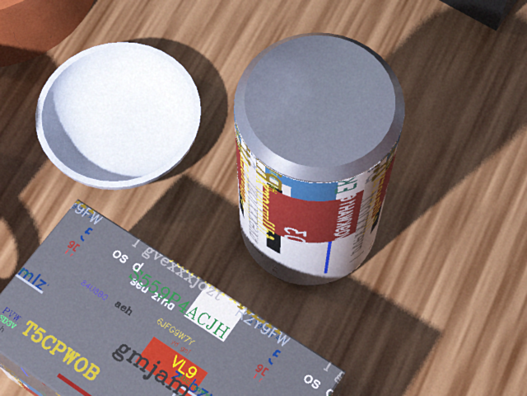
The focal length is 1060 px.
From this vantage point, how far off is the can @ (x=314, y=154) in metres?
Roughly 0.395 metres.
please estimate depth for the bowl @ (x=118, y=115)
(in metres)
Roughly 0.537 metres.
Compute the depth of the point at (x=453, y=208) in camera coordinates. (in metres)
Roughly 0.520 metres.
What's the depth of the point at (x=51, y=254) in this frame in metres?
Roughly 0.433 metres.
distance from camera to the point at (x=24, y=352) in metres?
Roughly 0.416 metres.
Depth estimate for the point at (x=81, y=391), please. (in metres)
Roughly 0.410 metres.
Which of the point at (x=436, y=372) and the point at (x=263, y=64) is at the greater distance from the camera?
The point at (x=436, y=372).
